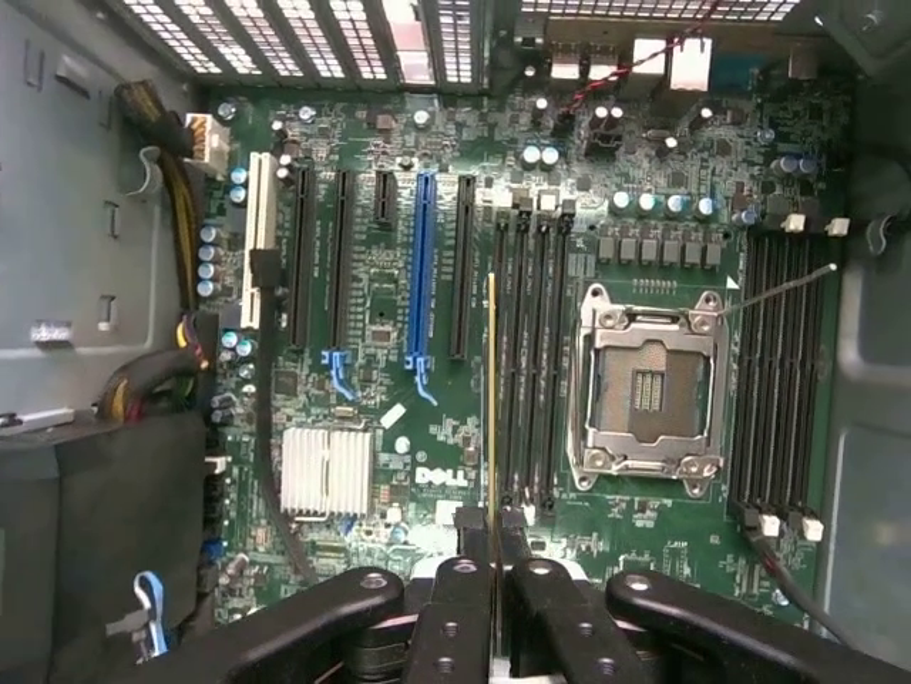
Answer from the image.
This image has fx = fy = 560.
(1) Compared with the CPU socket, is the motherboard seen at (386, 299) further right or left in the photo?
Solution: Left
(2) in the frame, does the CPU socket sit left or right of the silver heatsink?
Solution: Right
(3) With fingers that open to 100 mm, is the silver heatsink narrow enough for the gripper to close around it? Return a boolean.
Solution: True
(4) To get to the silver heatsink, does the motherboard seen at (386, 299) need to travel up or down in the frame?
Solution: Down
